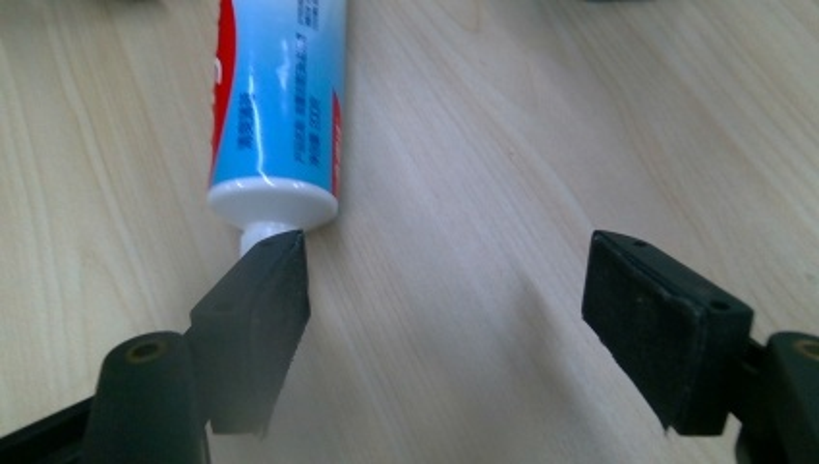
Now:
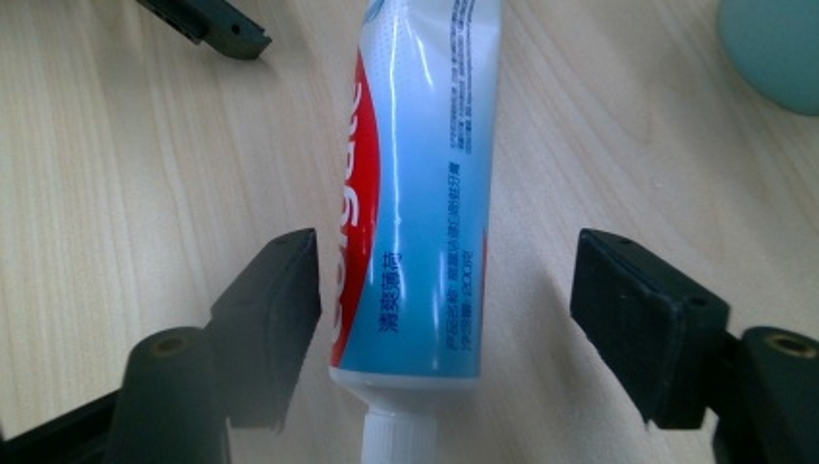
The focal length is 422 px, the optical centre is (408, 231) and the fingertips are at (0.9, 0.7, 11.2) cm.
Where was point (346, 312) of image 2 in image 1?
[215, 146]
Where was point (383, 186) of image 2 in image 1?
[239, 47]
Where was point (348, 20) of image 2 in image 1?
out of view
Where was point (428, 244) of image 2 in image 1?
[278, 87]
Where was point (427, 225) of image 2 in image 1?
[277, 74]
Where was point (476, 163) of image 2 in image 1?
[323, 39]
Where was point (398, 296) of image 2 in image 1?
[253, 124]
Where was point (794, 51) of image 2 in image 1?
out of view
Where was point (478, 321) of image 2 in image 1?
[329, 155]
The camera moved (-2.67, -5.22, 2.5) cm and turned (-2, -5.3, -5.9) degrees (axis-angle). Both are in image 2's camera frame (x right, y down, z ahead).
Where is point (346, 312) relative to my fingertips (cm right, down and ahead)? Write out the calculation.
Match in image 1: (215, 146)
Lens distortion: small
Corrected for the turn = (215, 146) rotated by (2, 5.3, 5.9) degrees = (269, 117)
Parallax in y = 117 − 312 = -195 px
Pixels from centre = 117 − 231 = -114 px
Depth = (focal length × move down − pixels from centre × move ahead) ÷ parallax = (422 × (-5.22) − (-114) × 2.5) ÷ (-195) = (-2202.84 − (-285)) ÷ (-195) = -1917.84 ÷ (-195) = 9.8 cm
Right of the camera = (x − centre x) × depth ÷ focal length = (346 − 408) × 9.8 ÷ 422 = -1.4 cm
Down from the camera = (y − centre y) × depth ÷ focal length = (312 − 231) × 9.8 ÷ 422 = 1.9 cm
From the fingertips = (right, down, depth) − fingertips = (-1.4, 1.9, 9.8) − (0.9, 0.7, 11.2) = (-2.3, 1.2, -1.4) cm
Is that point where the fingertips would close? maybe
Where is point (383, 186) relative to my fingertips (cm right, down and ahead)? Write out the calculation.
Match in image 1: (239, 47)
Lens distortion: small
Corrected for the turn = (239, 47) rotated by (2, 5.3, 5.9) degrees = (300, 21)
Parallax in y = 21 − 186 = -165 px
Pixels from centre = 21 − 231 = -210 px
Depth = (focal length × move down − pixels from centre × move ahead) ÷ parallax = (422 × (-5.22) − (-210) × 2.5) ÷ (-165) = (-2202.84 − (-525)) ÷ (-165) = -1677.84 ÷ (-165) = 10.2 cm
Right of the camera = (x − centre x) × depth ÷ focal length = (383 − 408) × 10.2 ÷ 422 = -0.6 cm
Down from the camera = (y − centre y) × depth ÷ focal length = (186 − 231) × 10.2 ÷ 422 = -1.1 cm
From the fingertips = (right, down, depth) − fingertips = (-0.6, -1.1, 10.2) − (0.9, 0.7, 11.2) = (-1.5, -1.8, -1.0) cm
Is that point where the fingertips would close? no
